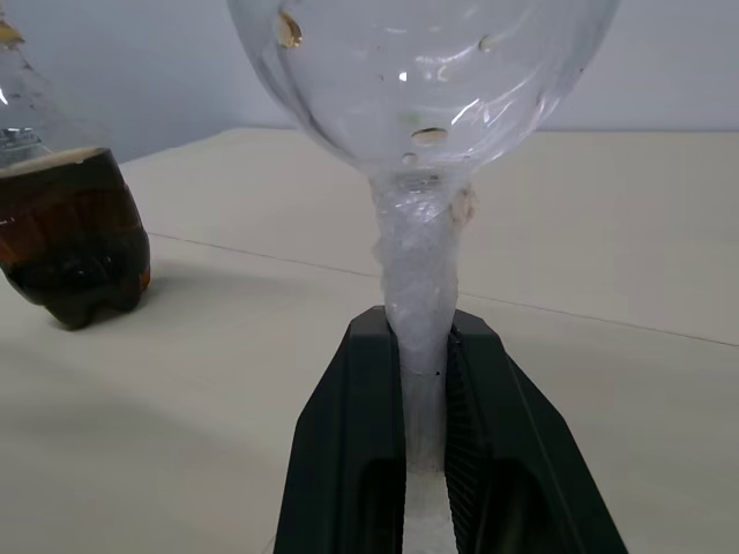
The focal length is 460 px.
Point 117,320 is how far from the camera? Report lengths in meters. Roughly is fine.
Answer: About 0.26m from the camera.
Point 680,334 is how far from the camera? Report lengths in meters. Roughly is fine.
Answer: About 0.19m from the camera.
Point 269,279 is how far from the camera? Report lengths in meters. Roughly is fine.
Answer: About 0.28m from the camera.
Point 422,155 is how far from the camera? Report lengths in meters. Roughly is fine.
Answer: About 0.08m from the camera.
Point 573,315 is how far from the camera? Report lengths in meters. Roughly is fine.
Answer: About 0.21m from the camera.
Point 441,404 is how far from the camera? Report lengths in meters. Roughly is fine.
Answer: About 0.08m from the camera.
